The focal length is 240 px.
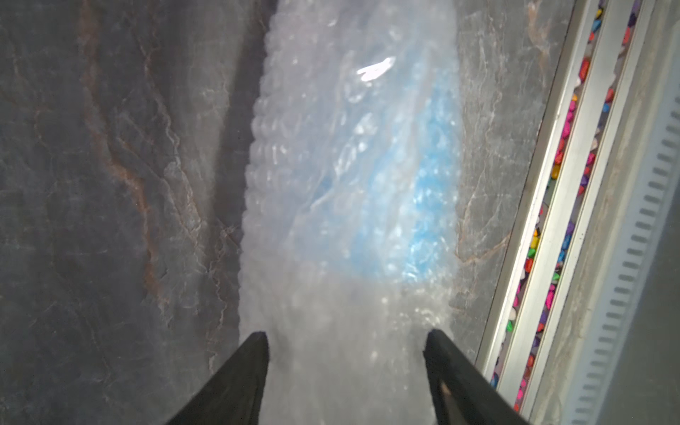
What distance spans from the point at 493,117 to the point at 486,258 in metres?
0.10

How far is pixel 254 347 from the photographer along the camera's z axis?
3.20 inches

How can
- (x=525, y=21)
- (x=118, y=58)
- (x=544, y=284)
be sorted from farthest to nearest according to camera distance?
1. (x=544, y=284)
2. (x=525, y=21)
3. (x=118, y=58)

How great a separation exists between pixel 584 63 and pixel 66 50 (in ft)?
1.12

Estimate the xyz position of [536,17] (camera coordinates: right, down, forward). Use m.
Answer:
(0.135, -0.126, 0.166)

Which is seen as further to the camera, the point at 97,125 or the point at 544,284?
the point at 544,284

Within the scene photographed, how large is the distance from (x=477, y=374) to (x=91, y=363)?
8.77 inches

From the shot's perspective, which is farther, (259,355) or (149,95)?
(149,95)

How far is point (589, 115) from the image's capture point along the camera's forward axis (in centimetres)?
18.6

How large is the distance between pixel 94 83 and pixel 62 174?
2.07 inches

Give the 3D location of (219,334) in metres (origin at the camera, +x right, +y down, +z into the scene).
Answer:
(-0.084, 0.079, 0.162)

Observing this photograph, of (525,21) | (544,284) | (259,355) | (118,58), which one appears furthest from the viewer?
(544,284)

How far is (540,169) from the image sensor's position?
185 millimetres

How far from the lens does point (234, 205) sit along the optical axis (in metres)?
0.15

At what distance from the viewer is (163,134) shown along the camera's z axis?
14.3 centimetres

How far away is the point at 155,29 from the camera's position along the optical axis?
13.6cm

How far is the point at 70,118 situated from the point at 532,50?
0.977 feet

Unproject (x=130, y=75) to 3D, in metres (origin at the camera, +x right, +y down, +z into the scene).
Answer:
(-0.122, -0.073, 0.137)

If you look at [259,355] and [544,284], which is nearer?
[259,355]

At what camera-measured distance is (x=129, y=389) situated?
6.24 inches

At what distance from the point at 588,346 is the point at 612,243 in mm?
87

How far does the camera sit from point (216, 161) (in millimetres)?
149

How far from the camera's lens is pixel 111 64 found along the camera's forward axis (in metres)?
0.14
